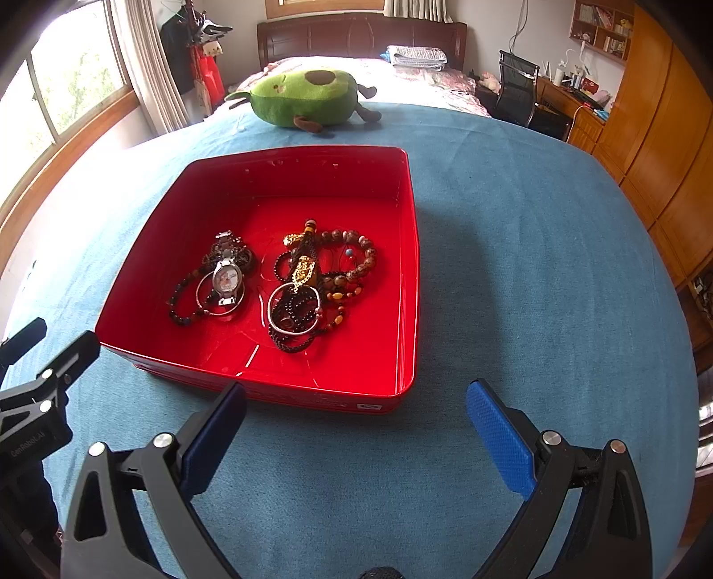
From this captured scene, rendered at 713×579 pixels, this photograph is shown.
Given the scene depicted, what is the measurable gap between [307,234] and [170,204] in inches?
6.30

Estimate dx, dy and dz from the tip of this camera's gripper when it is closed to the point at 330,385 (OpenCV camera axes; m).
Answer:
(-0.020, 0.024, 0.069)

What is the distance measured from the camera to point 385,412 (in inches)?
7.24

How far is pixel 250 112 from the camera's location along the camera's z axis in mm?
457

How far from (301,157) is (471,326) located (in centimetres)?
23.4

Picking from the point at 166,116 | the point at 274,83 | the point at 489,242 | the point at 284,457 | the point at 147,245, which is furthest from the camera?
the point at 166,116

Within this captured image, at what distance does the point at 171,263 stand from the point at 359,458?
10.35 inches

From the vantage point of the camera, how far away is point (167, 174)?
1.181 ft

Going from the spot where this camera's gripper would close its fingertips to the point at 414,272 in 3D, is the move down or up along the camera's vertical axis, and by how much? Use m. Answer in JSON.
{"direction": "up", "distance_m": 0.057}

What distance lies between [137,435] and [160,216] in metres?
0.216

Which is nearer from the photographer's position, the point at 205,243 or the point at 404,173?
the point at 404,173

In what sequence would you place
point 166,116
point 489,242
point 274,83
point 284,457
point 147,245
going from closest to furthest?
1. point 284,457
2. point 147,245
3. point 489,242
4. point 274,83
5. point 166,116

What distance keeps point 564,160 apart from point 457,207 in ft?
1.200

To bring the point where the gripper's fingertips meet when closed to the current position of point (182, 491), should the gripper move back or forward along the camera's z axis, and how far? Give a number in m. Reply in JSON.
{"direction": "back", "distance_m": 0.082}

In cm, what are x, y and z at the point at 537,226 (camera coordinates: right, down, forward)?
(22.4, -9.6, 27.5)

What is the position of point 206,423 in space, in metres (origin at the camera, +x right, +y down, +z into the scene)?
(-0.049, 0.039, 0.074)

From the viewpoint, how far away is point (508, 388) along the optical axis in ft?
0.625

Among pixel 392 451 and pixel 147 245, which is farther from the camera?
pixel 147 245

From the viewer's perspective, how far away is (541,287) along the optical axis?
0.234 metres

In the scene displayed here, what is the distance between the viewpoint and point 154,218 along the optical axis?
0.211 metres

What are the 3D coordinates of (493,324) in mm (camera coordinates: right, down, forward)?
(120, 17, 217)

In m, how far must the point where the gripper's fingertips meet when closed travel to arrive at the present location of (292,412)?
0.087

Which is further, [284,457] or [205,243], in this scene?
[205,243]

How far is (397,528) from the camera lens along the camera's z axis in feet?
0.474

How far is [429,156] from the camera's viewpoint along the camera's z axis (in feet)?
1.101

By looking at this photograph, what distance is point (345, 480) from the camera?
164 millimetres

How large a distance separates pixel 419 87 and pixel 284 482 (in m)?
2.003
